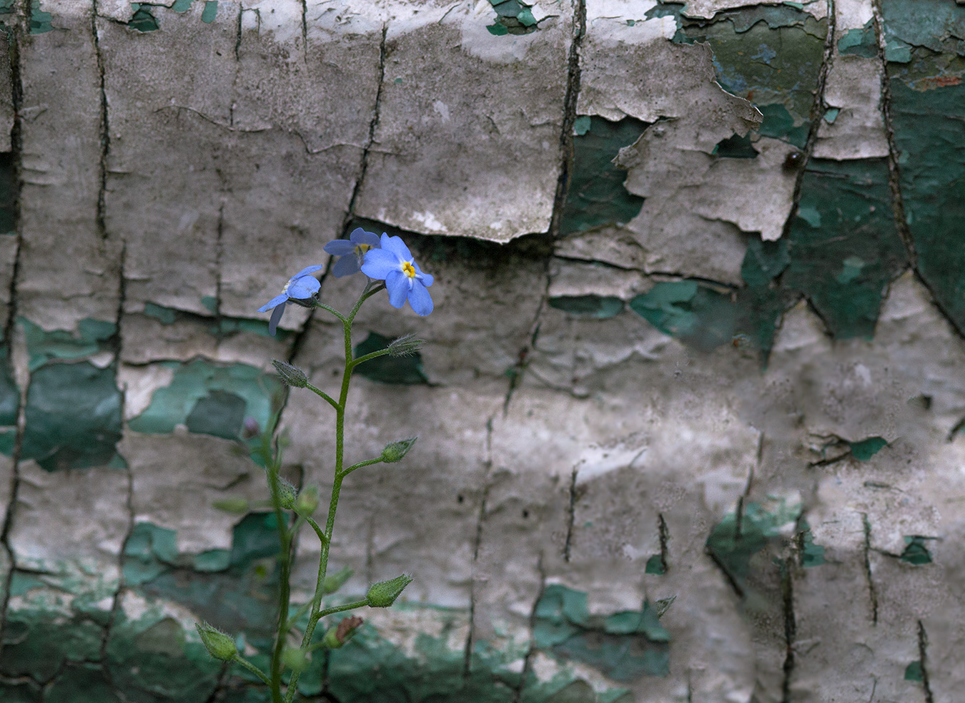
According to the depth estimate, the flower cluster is 9.7 cm from the camera.
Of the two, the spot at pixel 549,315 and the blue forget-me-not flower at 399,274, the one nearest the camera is the blue forget-me-not flower at 399,274.
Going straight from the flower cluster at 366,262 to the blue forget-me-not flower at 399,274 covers 0.4 cm.
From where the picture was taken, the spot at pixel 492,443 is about 12.9 cm away.
